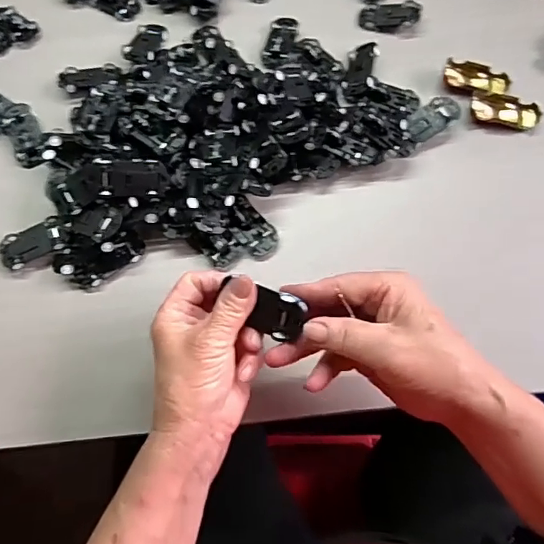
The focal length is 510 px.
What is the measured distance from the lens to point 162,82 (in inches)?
17.15

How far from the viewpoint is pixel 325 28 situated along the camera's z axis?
20.63 inches

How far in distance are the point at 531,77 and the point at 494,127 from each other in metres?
0.065

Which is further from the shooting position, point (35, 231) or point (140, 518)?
point (35, 231)

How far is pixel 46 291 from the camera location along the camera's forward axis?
1.417 feet

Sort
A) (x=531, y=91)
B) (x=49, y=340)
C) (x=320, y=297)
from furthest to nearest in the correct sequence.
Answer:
1. (x=531, y=91)
2. (x=49, y=340)
3. (x=320, y=297)

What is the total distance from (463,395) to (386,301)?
0.068m

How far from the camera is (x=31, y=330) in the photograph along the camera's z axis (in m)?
0.426

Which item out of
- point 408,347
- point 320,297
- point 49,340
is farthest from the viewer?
point 49,340

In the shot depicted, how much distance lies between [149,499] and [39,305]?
0.654 feet

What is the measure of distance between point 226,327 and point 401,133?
0.250 metres

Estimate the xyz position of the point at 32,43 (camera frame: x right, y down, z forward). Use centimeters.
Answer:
(-25.9, -24.9, 51.8)

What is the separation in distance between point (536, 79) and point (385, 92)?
150 millimetres

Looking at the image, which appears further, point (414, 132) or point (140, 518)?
point (414, 132)

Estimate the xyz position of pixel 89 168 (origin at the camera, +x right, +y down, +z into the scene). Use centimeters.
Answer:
(-15.2, -8.7, 41.0)

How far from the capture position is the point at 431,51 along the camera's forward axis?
50.0 centimetres

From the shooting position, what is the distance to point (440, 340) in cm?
30.7

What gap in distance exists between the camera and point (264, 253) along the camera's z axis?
44.3 centimetres

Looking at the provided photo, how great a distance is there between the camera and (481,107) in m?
0.473

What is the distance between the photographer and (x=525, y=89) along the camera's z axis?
0.482m

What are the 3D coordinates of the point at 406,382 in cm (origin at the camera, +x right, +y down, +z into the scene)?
(7.8, 6.3, 30.7)

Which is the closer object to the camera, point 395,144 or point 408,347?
point 408,347

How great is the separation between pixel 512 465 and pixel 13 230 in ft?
1.383
